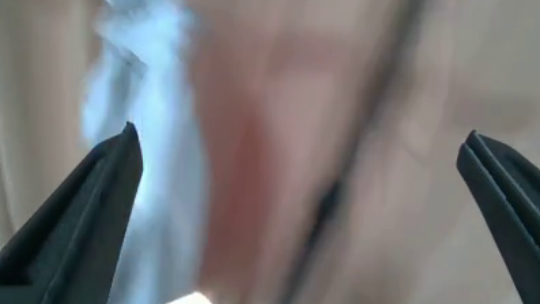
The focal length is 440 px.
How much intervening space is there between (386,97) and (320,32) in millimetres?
168

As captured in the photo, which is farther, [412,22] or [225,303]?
[225,303]

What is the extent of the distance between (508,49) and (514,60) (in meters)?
0.025

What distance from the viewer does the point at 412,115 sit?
31.24 inches

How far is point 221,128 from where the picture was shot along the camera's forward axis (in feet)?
2.729

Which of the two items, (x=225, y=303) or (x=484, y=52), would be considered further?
(x=225, y=303)

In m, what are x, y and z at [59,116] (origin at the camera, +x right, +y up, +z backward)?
(-0.399, 0.066, -0.836)

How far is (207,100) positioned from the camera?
2.614 feet

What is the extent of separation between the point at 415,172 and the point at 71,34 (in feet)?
2.224

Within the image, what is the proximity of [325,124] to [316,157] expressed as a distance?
0.256ft

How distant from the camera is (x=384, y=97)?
2.542 feet

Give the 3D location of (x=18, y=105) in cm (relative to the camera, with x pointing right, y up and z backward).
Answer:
(-46.0, 8.4, -80.7)

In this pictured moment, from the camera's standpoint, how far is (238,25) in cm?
70.8

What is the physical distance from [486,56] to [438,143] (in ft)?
0.592

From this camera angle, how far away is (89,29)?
73.6 cm

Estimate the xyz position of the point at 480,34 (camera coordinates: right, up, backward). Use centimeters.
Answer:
(33.3, 18.4, -69.9)

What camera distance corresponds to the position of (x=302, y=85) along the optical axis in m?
0.784

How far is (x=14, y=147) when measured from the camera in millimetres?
875

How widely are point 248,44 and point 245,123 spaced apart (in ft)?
0.521

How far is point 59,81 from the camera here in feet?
2.606
